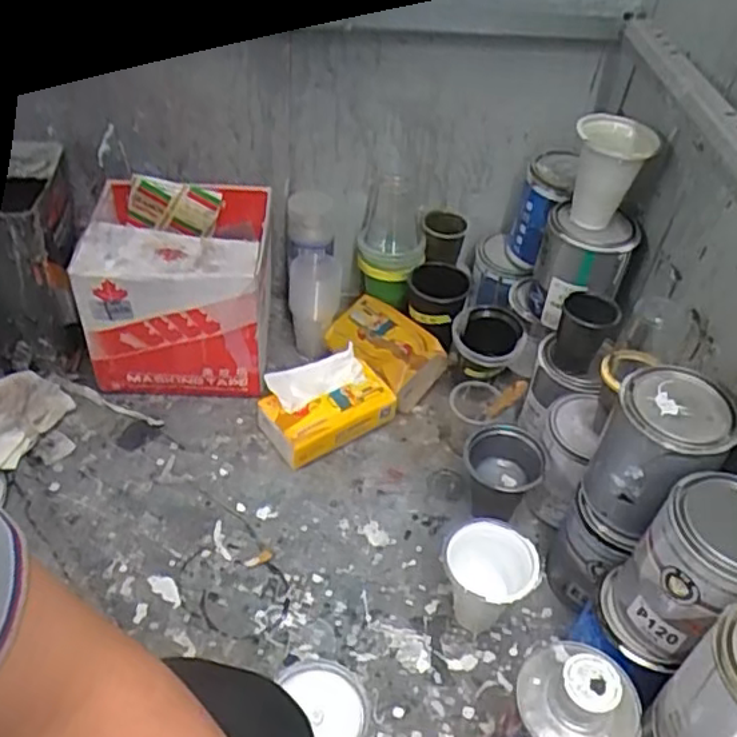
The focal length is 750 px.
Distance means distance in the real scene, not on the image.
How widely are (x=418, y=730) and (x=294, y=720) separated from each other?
12.85 inches

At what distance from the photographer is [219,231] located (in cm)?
110.0

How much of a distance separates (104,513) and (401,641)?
382 mm

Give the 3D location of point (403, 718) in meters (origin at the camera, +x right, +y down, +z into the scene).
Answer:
(0.035, 0.344, 0.733)

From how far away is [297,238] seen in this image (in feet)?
3.552

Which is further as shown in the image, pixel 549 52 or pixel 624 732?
pixel 549 52

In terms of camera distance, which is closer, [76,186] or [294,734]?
[294,734]

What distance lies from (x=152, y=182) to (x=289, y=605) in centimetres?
62.0

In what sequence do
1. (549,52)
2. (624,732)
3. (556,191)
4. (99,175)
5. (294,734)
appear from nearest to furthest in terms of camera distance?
1. (294,734)
2. (624,732)
3. (556,191)
4. (99,175)
5. (549,52)

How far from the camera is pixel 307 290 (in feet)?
3.451

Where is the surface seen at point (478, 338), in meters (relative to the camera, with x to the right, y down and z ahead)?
(0.153, -0.042, 1.041)

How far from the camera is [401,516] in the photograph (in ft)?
2.990

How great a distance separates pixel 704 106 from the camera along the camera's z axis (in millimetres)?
778

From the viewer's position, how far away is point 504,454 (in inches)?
34.28

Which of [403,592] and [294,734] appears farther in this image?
[403,592]

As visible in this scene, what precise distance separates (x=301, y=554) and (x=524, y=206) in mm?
554

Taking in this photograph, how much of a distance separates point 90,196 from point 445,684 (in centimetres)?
79.0

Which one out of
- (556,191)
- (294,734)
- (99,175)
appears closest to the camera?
(294,734)

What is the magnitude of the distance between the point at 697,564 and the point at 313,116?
0.720 m

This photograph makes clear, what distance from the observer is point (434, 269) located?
106.8cm

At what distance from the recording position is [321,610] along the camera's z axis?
818 mm

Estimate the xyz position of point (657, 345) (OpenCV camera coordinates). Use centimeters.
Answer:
(30.8, -2.5, 79.6)

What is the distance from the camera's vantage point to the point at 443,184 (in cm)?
109.7
